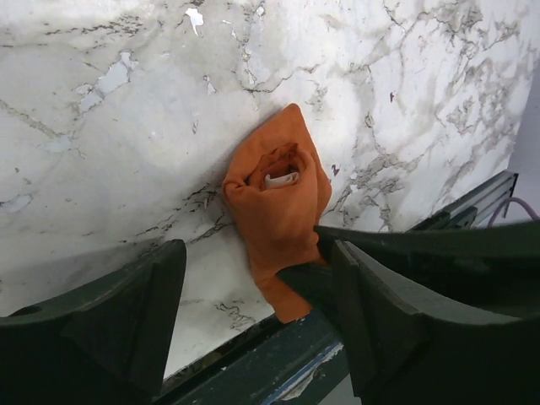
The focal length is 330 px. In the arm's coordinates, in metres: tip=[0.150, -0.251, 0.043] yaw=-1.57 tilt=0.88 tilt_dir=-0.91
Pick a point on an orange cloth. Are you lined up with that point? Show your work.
Orange cloth: pixel (276, 218)
Spot straight below the gripper: (215, 225)
Error right in the picture ≈ 0.009 m
Error up in the picture ≈ 0.013 m
Picture right, in the arm's axes = (cos(yaw), sin(yaw)) = (cos(-1.57), sin(-1.57)) = (0.001, -1.000)
Picture up, in the arm's axes = (-sin(yaw), cos(yaw)) = (1.000, 0.001)
Move = error right * picture right + error up * picture up = 0.009 * (0.001, -1.000) + 0.013 * (1.000, 0.001) = (0.013, -0.009) m
Goal = tip + move = (0.150, -0.251) + (0.013, -0.009) = (0.163, -0.260) m
Distance to move = sqrt(0.013^2 + (-0.009)^2) = 0.016 m
Lined up (within 0.02 m)? 0.016 < 0.02, so yes
